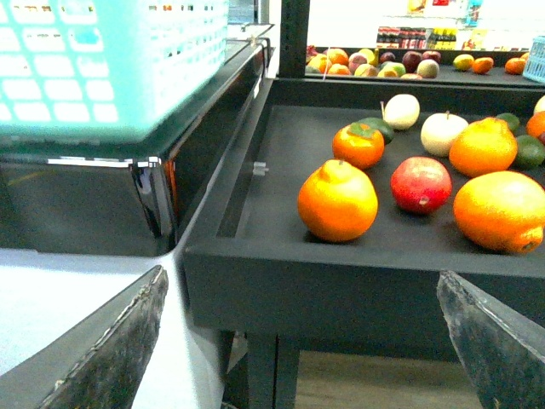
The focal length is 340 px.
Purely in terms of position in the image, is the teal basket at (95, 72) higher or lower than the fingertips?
Higher
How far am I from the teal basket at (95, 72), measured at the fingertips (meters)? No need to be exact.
Approximately 0.17 m
